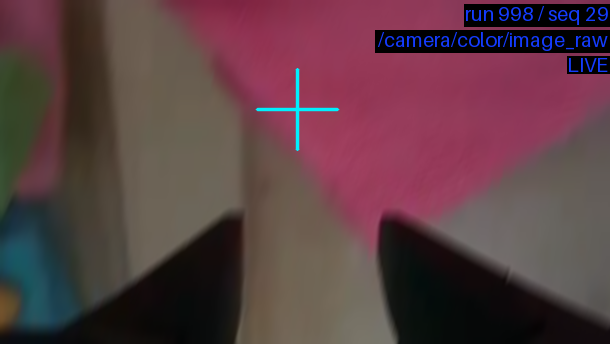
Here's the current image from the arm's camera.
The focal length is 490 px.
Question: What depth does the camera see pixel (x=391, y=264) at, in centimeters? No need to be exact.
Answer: 10 cm

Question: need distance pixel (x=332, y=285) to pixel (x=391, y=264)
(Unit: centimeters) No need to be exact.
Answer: 10 cm

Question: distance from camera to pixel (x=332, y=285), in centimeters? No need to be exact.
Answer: 20 cm

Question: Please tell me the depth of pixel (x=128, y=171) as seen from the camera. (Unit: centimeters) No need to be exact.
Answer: 21 cm

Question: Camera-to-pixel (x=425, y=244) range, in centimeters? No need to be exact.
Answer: 9 cm

